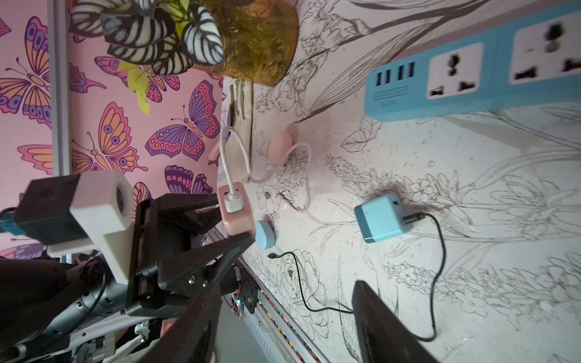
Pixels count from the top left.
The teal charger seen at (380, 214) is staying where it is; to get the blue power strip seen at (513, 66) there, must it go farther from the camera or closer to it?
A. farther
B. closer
A
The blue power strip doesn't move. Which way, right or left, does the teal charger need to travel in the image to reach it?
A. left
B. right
B
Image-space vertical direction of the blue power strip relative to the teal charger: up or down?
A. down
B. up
B
